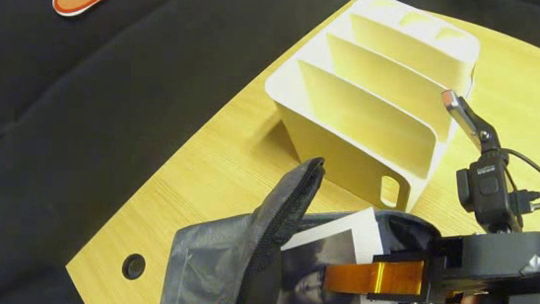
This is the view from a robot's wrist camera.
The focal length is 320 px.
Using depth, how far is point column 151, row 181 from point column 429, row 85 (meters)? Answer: From point column 151, row 181 to point column 429, row 85 it is 0.576 m.
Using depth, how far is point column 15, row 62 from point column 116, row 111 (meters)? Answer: From point column 15, row 62 to point column 116, row 111 it is 0.208 m.
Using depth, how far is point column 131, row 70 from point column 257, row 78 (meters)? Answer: From point column 131, row 70 to point column 257, row 78 it is 0.337 m.
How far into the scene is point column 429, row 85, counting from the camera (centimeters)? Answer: The camera sees point column 429, row 85 at a depth of 42.9 cm.
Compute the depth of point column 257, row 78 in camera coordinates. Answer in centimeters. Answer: Point column 257, row 78 has a depth from the camera of 73.8 cm.
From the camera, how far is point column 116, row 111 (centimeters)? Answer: The distance from the camera to point column 116, row 111 is 48.6 cm.
